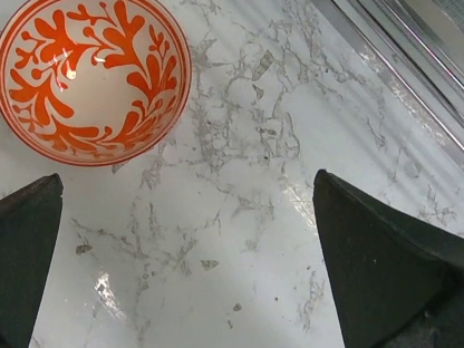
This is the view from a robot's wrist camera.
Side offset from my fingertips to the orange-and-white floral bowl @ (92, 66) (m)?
Left: 0.067 m
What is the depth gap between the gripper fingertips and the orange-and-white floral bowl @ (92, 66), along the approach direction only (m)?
Approximately 0.144 m
